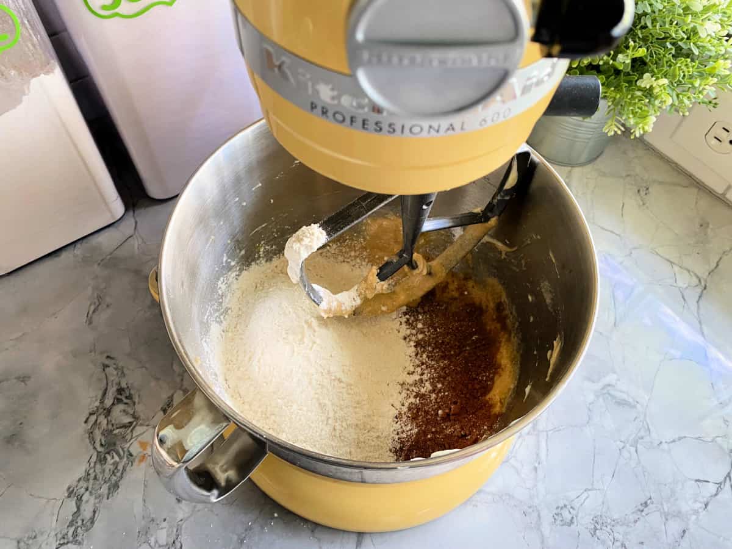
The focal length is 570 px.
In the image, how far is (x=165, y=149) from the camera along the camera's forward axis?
0.69 meters

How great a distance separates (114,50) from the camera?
0.57 metres

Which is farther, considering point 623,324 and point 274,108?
point 623,324

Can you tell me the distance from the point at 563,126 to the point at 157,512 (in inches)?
26.2

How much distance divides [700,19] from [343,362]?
488 mm

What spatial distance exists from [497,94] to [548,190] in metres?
0.30

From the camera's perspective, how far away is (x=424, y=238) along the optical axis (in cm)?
66

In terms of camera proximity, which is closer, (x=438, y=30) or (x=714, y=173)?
(x=438, y=30)

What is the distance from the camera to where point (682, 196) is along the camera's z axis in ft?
2.59

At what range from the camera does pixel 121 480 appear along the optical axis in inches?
22.7

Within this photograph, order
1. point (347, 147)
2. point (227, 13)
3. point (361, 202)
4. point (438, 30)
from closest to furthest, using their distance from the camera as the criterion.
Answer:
point (438, 30), point (347, 147), point (361, 202), point (227, 13)

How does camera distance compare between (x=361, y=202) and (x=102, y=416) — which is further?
(x=102, y=416)

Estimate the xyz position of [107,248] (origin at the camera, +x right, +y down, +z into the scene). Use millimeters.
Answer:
(-337, -34, 739)

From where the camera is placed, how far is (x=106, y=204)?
73 cm

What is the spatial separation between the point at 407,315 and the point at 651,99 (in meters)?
0.34

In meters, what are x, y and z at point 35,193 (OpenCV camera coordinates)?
(-0.38, -0.09, 0.65)

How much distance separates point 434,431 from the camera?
21.4 inches

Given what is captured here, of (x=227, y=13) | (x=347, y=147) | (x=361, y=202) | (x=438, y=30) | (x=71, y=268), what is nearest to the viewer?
(x=438, y=30)

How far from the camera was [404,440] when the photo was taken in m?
0.54

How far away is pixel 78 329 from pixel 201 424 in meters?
0.36

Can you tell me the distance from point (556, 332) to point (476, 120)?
0.32m

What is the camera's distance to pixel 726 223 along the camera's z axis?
30.1 inches

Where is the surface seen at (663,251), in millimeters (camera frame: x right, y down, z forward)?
(390, -30, 742)
